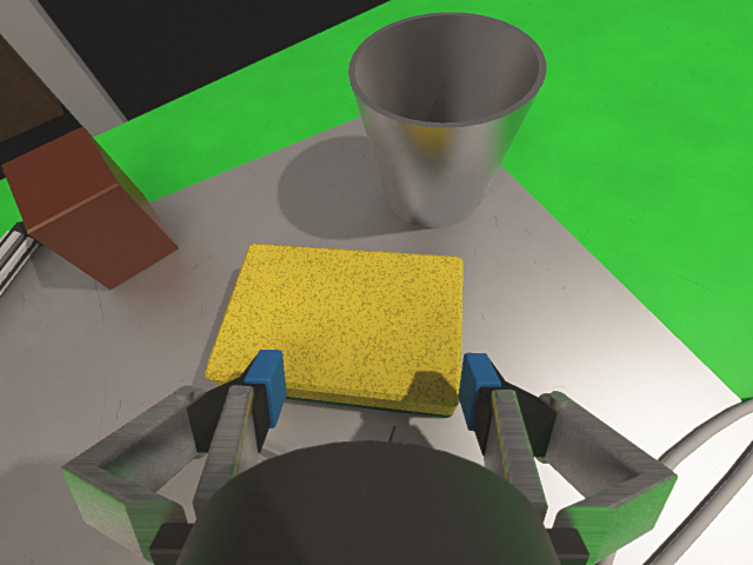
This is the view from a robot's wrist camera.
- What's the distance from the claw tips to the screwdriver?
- about 23.2 centimeters
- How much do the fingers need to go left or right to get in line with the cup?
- right: 3.9 centimeters
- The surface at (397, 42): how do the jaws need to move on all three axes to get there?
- right: 1.1 centimeters, up: 11.7 centimeters and forward: 11.2 centimeters
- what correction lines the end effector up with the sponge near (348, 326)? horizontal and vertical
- left: 1.1 centimeters and up: 0.0 centimeters
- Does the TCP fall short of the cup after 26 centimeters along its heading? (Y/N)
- N
